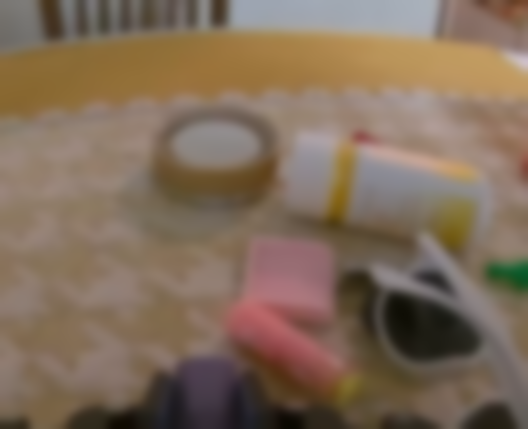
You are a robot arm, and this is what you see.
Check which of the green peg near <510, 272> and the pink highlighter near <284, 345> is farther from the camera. the green peg
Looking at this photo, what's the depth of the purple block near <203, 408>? 132 millimeters
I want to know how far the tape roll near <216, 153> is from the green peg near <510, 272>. 175 millimeters
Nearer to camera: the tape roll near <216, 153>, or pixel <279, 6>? the tape roll near <216, 153>
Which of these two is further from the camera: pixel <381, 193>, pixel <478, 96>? pixel <478, 96>
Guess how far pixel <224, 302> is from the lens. 215 millimeters
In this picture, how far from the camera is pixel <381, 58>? 479 millimeters
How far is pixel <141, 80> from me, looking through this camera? 395 millimeters
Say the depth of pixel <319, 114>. 364 millimeters
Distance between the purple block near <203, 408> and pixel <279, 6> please 1201 millimeters
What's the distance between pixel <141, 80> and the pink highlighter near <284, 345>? 291 millimeters
